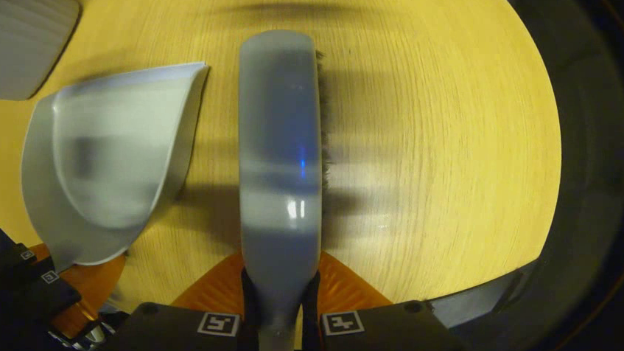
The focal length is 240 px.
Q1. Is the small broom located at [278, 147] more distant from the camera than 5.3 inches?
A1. No.

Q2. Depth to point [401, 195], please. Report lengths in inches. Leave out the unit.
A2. 5.7

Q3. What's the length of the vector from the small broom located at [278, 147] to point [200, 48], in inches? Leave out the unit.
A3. 4.2

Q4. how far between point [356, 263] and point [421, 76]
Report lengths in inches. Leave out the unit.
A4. 5.8

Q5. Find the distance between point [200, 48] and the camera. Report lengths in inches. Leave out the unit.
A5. 4.8

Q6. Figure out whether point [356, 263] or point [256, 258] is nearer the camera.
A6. point [256, 258]

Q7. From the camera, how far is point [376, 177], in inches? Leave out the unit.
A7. 5.6

